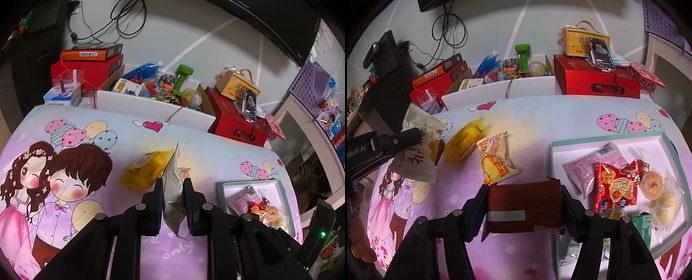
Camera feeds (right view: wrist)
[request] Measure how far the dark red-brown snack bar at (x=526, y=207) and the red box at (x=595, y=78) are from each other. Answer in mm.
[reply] 456 mm.
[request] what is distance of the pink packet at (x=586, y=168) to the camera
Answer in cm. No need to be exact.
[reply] 17 cm.
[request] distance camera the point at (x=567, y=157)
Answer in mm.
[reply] 221 mm.
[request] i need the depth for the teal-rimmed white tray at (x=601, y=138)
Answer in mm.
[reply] 204 mm.
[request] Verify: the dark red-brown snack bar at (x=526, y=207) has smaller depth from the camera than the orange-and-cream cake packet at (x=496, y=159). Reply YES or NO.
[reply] YES.
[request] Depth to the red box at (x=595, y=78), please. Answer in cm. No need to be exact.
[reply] 35 cm.
